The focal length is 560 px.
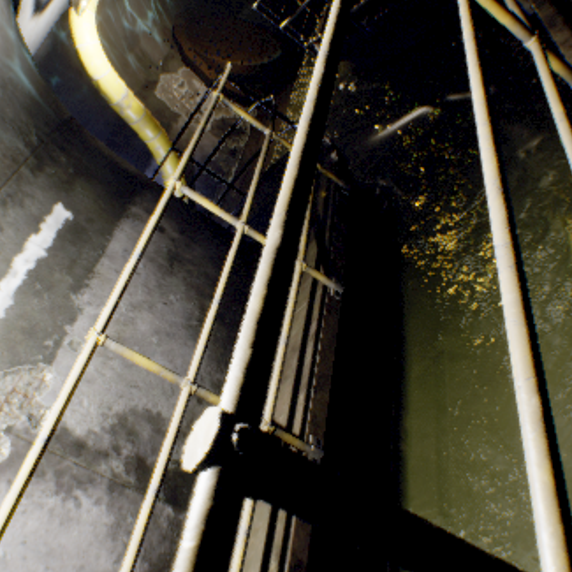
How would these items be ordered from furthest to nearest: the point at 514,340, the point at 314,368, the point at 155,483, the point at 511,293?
the point at 314,368 → the point at 155,483 → the point at 511,293 → the point at 514,340

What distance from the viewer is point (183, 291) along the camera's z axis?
16.2 ft

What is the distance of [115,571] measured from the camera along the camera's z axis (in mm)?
3351

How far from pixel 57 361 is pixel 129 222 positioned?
1.63 meters

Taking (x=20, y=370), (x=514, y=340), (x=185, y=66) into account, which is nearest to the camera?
(x=514, y=340)

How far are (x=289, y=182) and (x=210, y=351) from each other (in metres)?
4.00

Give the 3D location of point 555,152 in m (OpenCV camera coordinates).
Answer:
(1.94, -0.96, 4.26)

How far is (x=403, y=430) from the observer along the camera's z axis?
365 centimetres

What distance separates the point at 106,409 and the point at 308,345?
1524mm

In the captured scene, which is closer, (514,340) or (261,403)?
(261,403)

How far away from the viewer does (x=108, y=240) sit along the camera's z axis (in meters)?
4.74

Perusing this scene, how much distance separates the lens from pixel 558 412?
3.01m

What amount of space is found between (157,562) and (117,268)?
229 cm

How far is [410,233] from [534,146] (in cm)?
119

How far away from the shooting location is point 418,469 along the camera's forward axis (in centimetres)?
345

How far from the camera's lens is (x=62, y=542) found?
3257 millimetres

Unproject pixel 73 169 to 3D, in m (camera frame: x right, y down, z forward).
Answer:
(-1.90, -1.02, 4.91)

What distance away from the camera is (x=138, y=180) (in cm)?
552

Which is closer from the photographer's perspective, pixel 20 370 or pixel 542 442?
pixel 542 442

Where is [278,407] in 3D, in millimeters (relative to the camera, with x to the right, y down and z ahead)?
(-55, 758, 3467)

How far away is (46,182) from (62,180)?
16cm

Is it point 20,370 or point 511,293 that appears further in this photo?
point 20,370

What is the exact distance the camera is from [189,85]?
13036mm
